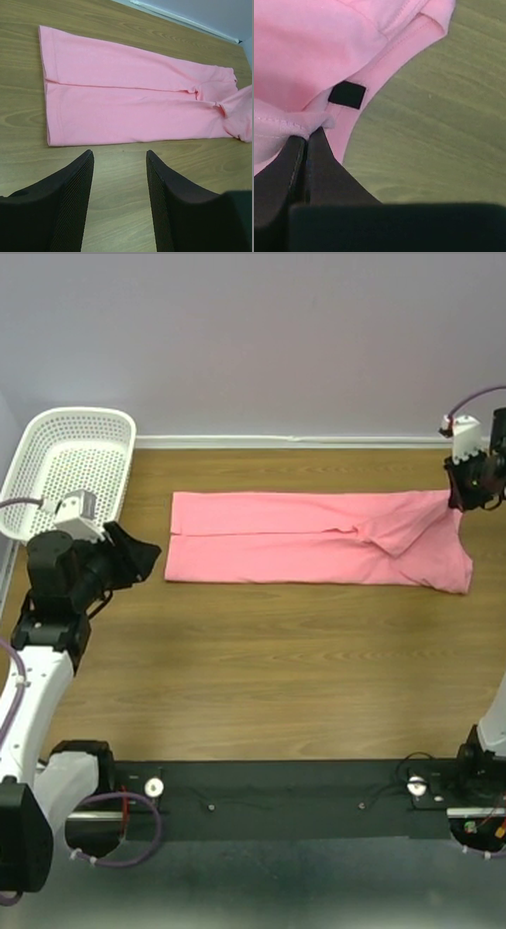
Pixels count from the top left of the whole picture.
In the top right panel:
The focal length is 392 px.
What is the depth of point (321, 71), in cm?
24.0
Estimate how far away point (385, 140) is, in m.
0.27
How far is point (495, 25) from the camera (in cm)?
25.8
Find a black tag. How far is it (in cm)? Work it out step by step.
Pixel: (346, 95)
Edge pixels: (331, 90), (363, 98)
Size in pixels = √((363 - 331)² + (98 - 90)²) = 33 px
Actual size ≈ 2.1 cm
Distance = focal length × actual size / size in pixels = 392 × 2.1 / 33 = 24.9 cm
